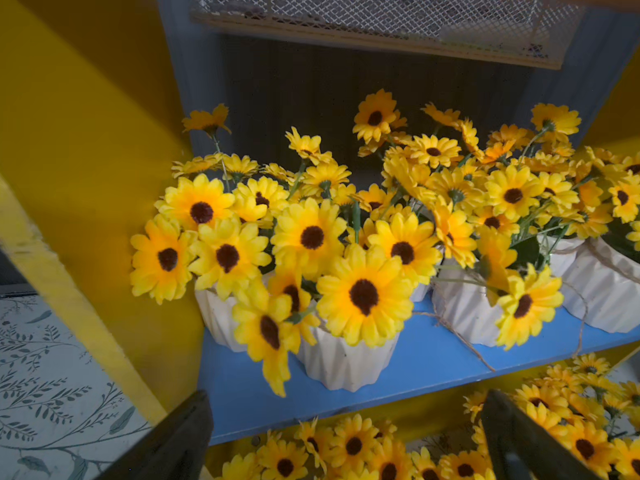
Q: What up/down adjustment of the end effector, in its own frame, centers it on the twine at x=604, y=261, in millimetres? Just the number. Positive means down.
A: 53
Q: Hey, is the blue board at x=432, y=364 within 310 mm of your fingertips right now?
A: yep
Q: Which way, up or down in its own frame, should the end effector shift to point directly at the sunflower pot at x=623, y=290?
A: down
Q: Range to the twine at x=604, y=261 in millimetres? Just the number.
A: 284
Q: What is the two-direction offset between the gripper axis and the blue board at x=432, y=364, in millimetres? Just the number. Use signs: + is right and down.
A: (80, 118)
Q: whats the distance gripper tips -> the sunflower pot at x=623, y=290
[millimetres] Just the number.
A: 332
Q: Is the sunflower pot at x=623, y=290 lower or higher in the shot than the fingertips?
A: higher
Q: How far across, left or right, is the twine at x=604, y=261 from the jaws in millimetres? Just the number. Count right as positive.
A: 267
